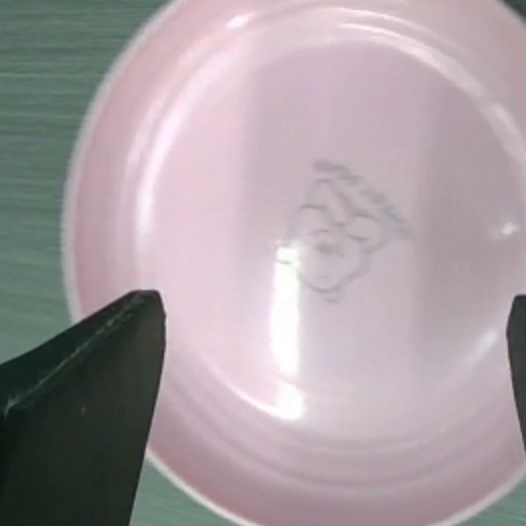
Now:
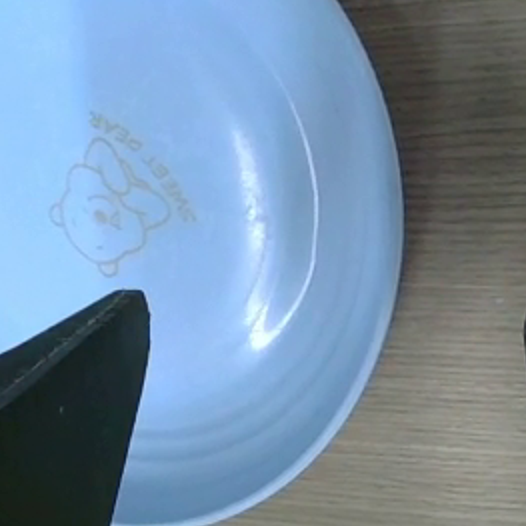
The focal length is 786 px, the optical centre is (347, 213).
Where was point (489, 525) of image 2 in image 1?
out of view
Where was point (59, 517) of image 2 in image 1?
on the gripper
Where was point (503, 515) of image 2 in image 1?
out of view
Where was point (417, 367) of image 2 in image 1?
out of view
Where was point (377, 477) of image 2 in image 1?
out of view
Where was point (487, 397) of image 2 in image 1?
out of view
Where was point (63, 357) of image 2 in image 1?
on the gripper
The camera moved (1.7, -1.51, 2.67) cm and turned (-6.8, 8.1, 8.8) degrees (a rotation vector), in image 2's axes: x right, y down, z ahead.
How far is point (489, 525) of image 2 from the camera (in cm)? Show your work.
Match in image 1: out of view, so can't triangulate
Estimated depth: about 24.4 cm
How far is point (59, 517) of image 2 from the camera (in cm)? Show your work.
Match in image 1: it moves with the camera, so can't triangulate
Estimated depth: about 10.3 cm
